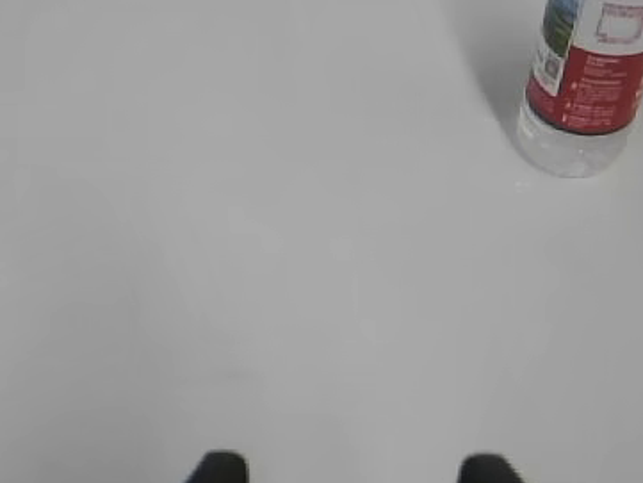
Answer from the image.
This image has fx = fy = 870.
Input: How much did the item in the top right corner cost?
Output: The photo can't tell.
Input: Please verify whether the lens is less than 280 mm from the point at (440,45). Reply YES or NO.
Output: NO
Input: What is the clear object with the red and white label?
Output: It is a plastic bottle.
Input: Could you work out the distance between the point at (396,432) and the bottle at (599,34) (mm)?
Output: ~209 mm
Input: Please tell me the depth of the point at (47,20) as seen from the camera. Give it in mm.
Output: ~591 mm
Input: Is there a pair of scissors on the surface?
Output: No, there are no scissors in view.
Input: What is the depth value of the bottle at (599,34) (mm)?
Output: ~416 mm
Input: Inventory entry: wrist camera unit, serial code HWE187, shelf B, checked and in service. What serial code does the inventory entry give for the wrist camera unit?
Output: The serial code given is HWE187.
